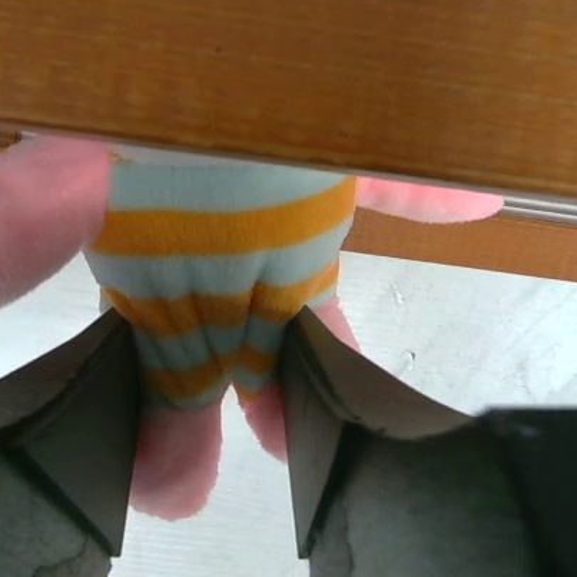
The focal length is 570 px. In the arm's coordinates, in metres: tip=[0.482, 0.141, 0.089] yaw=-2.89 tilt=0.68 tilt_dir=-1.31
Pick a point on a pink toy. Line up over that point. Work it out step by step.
Pink toy: at (208, 284)
Where the gripper would land: (217, 304)
Offset right in the image ≈ 0.002 m
Offset up in the image ≈ 0.018 m
Image right, in the arm's axes = (cos(yaw), sin(yaw)) = (cos(-2.89), sin(-2.89)) = (-0.969, -0.249)
Image up, in the arm's axes = (-sin(yaw), cos(yaw)) = (0.249, -0.969)
Move = offset right · image right + offset up · image up = 0.002 · (-0.969, -0.249) + 0.018 · (0.249, -0.969) = (0.003, -0.018) m
Goal = tip + move = (0.482, 0.141) + (0.003, -0.018) = (0.485, 0.123) m
Distance to move = √(0.003² + (-0.018)²) = 0.018 m
Lined up before moving (within 0.02 m)? 0.018 < 0.02, so yes
